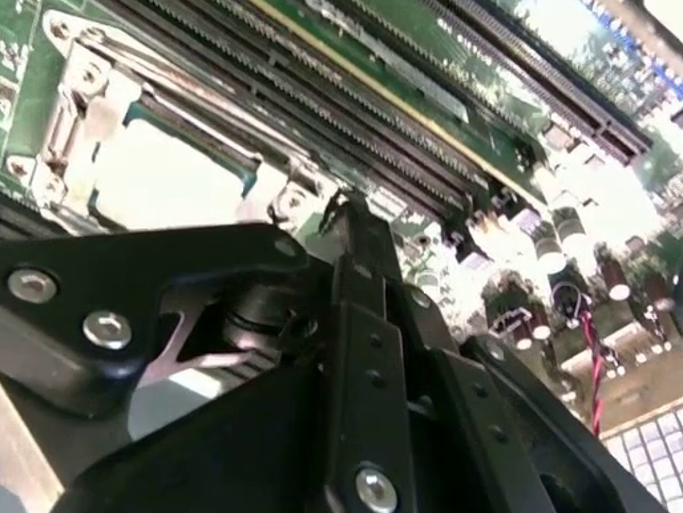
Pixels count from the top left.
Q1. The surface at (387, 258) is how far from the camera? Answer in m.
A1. About 0.139 m from the camera.

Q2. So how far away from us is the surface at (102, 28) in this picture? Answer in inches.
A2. It's roughly 5.6 in from the lens.

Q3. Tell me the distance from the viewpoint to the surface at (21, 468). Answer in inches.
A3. 2.7 in, roughly.

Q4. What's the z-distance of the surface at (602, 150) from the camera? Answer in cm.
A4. 15.4 cm from the camera.

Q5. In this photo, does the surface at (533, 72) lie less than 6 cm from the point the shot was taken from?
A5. no

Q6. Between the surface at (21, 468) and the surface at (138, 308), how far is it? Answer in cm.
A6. It's about 2.7 cm.

